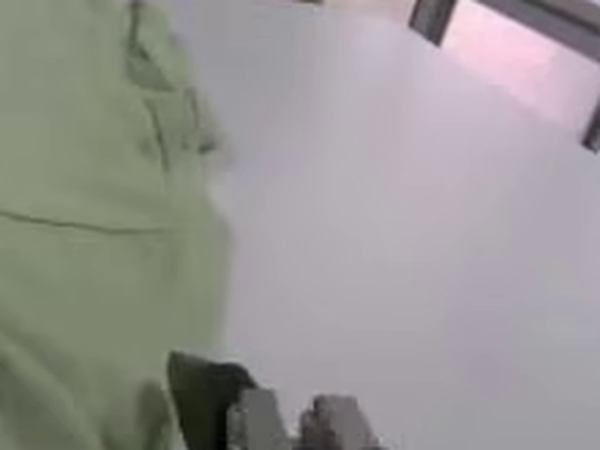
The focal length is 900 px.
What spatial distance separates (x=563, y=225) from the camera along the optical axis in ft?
1.436

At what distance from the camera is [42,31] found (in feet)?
1.572

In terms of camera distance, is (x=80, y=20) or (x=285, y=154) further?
(x=80, y=20)

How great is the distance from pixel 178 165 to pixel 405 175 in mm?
122

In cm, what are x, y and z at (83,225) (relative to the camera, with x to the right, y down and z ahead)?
(-7.5, 0.0, 30.2)

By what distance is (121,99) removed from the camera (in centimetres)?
41.1

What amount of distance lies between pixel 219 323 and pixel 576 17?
1005 mm

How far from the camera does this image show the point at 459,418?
271 millimetres

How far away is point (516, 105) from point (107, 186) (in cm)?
34.8

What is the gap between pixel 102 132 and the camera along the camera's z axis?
0.375 meters

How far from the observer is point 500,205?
1.439 ft

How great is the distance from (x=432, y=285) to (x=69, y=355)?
0.152 meters

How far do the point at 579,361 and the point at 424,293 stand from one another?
5.3 centimetres

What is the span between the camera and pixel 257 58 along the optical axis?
0.559 m

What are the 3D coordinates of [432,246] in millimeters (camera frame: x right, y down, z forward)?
(49, 9, 376)

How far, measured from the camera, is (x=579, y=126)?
276.2 centimetres

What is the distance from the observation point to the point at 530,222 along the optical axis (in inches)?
16.93

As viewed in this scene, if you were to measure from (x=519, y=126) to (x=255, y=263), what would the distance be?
29.0 centimetres

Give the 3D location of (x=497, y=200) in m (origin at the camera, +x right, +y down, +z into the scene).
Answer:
(0.086, -0.011, 0.441)
